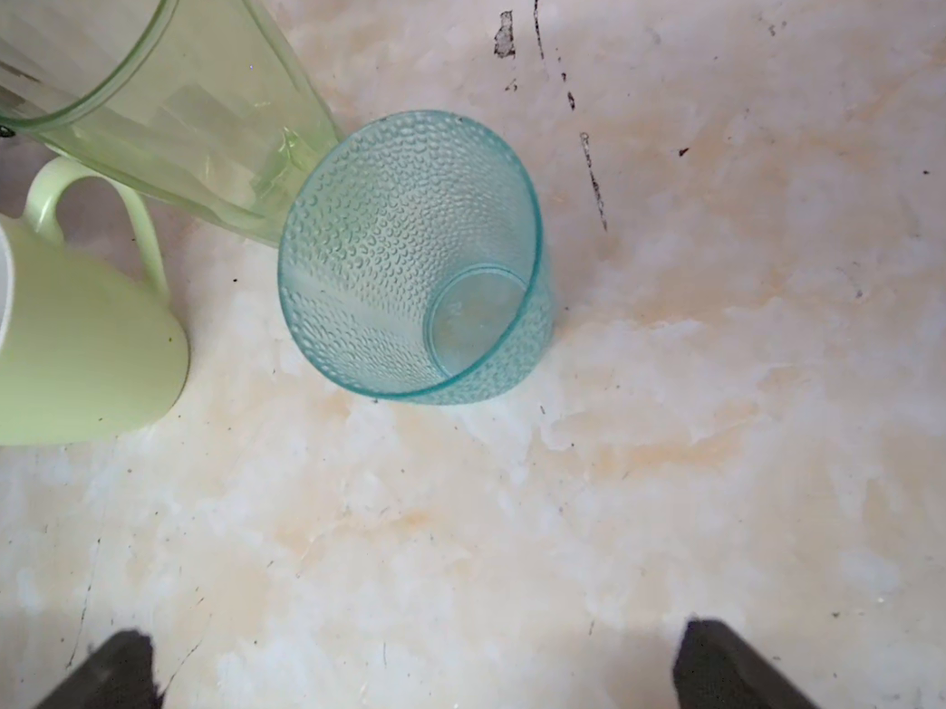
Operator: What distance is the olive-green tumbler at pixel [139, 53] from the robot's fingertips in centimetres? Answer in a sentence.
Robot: Distance is 15.6 centimetres.
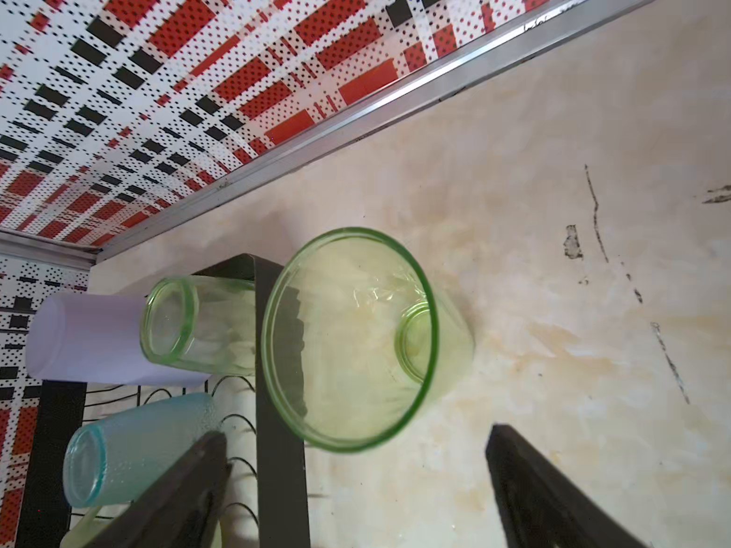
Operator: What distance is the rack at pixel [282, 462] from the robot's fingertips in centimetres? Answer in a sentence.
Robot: Distance is 17.5 centimetres.
